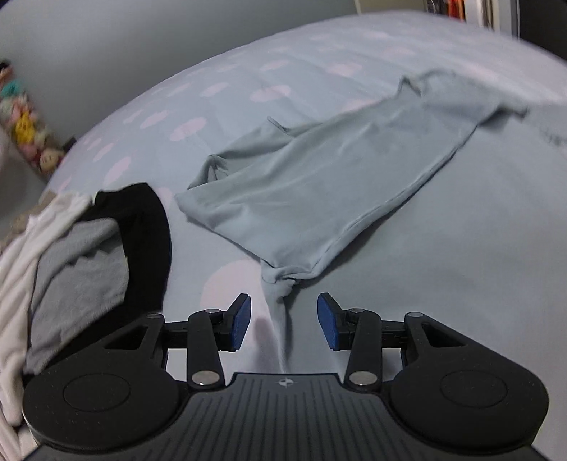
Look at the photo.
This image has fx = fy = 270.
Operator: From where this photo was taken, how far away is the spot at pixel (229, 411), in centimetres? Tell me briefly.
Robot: The spot at pixel (229, 411) is at a depth of 4.8 centimetres.
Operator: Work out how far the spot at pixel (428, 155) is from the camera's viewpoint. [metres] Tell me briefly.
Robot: The spot at pixel (428, 155) lies at roughly 0.225 metres from the camera.
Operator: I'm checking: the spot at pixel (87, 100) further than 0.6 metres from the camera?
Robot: yes
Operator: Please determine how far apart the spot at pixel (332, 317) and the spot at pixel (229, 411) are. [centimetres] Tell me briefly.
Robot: Straight-line distance, the spot at pixel (332, 317) to the spot at pixel (229, 411): 6.7 centimetres.
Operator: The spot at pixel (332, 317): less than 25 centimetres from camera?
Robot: yes
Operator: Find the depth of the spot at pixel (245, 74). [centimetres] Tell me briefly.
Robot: The spot at pixel (245, 74) appears at a camera distance of 54.0 centimetres.
